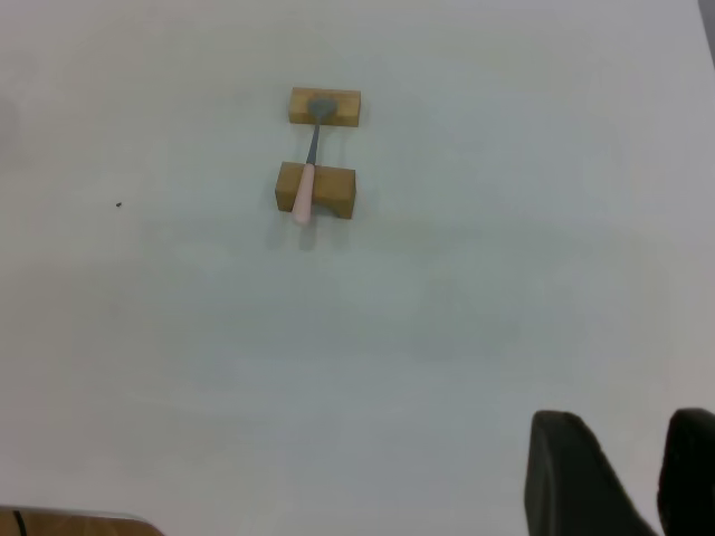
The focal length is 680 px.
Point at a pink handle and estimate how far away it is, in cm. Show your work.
Position in the image: (304, 198)
Edges: (301, 223), (306, 164)
Size in pixels = √((306 - 301)² + (223 - 164)²) = 59 px
Physical size ≈ 4.9 cm
Depth = focal length × physical size / size in pixels = 680 × 4.9 / 59 = 56.5 cm
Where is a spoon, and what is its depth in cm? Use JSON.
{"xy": [321, 108], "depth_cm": 59.0}
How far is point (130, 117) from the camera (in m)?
0.597
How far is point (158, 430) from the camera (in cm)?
46.6
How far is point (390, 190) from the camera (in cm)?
56.3
